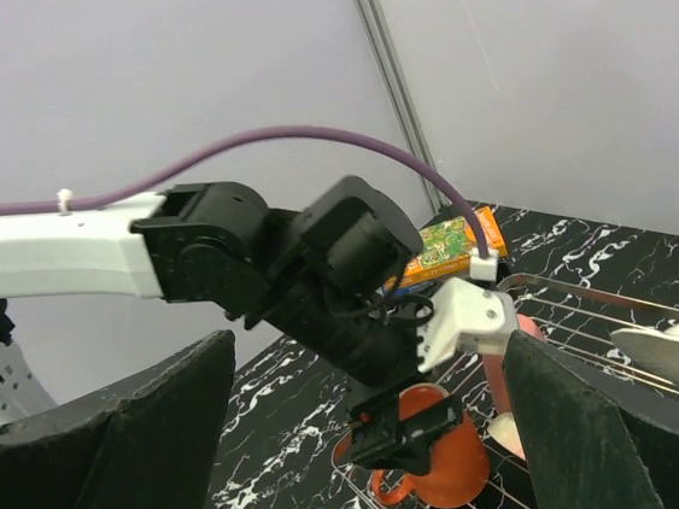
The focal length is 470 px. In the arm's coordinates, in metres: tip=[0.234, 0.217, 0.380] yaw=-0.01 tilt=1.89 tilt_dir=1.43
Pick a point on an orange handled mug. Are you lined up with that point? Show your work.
Orange handled mug: at (457, 475)
Going straight down, the gripper lands: below the picture
Gap right in the picture ≈ -0.030 m
Gap up in the picture ≈ 0.164 m
Picture right, in the arm's axes = (cos(yaw), sin(yaw)) = (cos(-0.01), sin(-0.01)) = (1.000, -0.010)
Picture up, in the arm's axes = (-sin(yaw), cos(yaw)) = (0.010, 1.000)
Move = gap right × picture right + gap up × picture up = -0.030 × (1.000, -0.010) + 0.164 × (0.010, 1.000) = (-0.028, 0.164) m
Target = tip + move = (0.234, 0.217) + (-0.028, 0.164) = (0.206, 0.381) m
Length of the move = √((-0.028)² + 0.164²) = 0.166 m
Lined up (within 0.02 m)? 0.166 ≥ 0.02, so no
